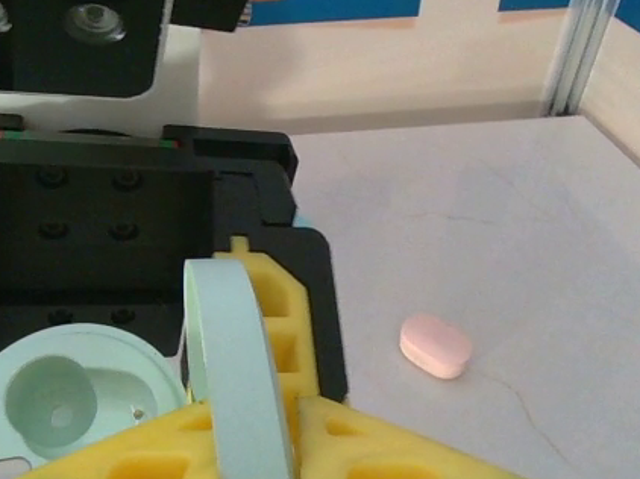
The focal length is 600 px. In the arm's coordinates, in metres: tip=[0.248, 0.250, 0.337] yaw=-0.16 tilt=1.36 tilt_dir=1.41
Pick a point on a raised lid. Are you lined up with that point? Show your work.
Raised lid: pixel (231, 363)
Where the gripper would land if it went straight down: (274, 424)
Error right in the image ≈ -0.006 m
Error up in the image ≈ -0.008 m, ignoring height (the point only appears above the landing spot because of the viewpoint)
Image right, in the arm's axes = (cos(yaw), sin(yaw)) = (cos(-0.16), sin(-0.16)) = (0.987, -0.159)
Image up, in the arm's axes = (-sin(yaw), cos(yaw)) = (0.159, 0.987)
Move = error right · image right + error up · image up = -0.006 · (0.987, -0.159) + (-0.008) · (0.159, 0.987) = (-0.007, -0.007) m
Goal = tip + move = (0.248, 0.250) + (-0.007, -0.007) = (0.241, 0.243) m
Length of the move = √((-0.007)² + (-0.007)²) = 0.010 m
Lined up (within 0.02 m)? 0.010 < 0.02, so yes
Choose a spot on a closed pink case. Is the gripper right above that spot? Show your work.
Closed pink case: pixel (436, 344)
Where the gripper would land if it went straight down: (274, 424)
Error right in the image ≈ 0.137 m
Error up in the image ≈ 0.259 m
Image right, in the arm's axes = (cos(yaw), sin(yaw)) = (cos(-0.16), sin(-0.16)) = (0.987, -0.159)
Image up, in the arm's axes = (-sin(yaw), cos(yaw)) = (0.159, 0.987)
Move = error right · image right + error up · image up = 0.137 · (0.987, -0.159) + 0.259 · (0.159, 0.987) = (0.176, 0.234) m
Goal = tip + move = (0.248, 0.250) + (0.176, 0.234) = (0.424, 0.484) m
Length of the move = √(0.176² + 0.234²) = 0.293 m
Lined up (within 0.02 m)? 0.293 ≥ 0.02, so no
